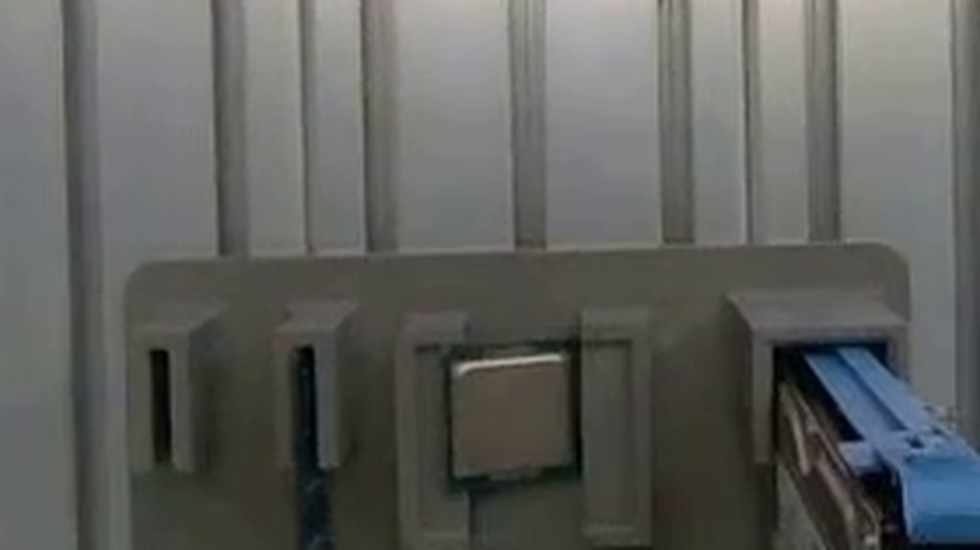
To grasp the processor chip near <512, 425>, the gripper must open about 3.2 cm.
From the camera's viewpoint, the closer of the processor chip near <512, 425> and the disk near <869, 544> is the disk.
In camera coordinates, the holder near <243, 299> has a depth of 36.6 cm.
